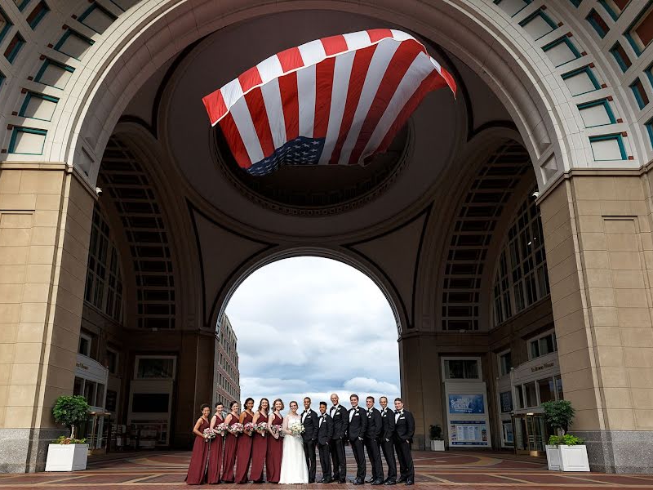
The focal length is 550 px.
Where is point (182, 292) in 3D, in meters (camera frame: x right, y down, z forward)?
(-7.81, 2.59, 29.55)

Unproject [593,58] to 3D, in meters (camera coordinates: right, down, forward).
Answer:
(6.71, -4.68, 13.81)

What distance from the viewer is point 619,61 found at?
44.1 feet

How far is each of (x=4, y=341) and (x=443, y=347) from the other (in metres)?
23.2

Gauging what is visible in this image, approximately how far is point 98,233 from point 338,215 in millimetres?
12736

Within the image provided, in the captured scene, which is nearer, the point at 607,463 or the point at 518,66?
the point at 607,463

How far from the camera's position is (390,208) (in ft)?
98.2

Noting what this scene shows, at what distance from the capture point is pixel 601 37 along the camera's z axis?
13677 millimetres

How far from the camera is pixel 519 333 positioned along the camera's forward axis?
25705 mm

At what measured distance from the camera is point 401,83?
46.2ft

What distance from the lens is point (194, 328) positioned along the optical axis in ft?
96.9

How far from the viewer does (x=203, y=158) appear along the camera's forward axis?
26305mm

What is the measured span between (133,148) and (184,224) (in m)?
5.88

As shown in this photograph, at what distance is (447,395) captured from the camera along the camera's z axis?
96.4 ft

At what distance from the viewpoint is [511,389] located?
26.5 meters

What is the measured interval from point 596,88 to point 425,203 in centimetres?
1522

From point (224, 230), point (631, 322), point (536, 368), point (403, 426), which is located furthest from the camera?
point (224, 230)

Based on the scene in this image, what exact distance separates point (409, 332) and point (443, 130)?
38.7ft

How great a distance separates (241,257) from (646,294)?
2210cm

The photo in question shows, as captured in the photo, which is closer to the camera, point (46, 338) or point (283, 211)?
point (46, 338)

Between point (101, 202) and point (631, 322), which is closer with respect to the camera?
point (631, 322)

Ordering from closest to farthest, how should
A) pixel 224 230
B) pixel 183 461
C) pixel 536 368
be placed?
pixel 183 461 → pixel 536 368 → pixel 224 230

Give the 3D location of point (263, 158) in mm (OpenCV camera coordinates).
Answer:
(-1662, -2282, 14332)
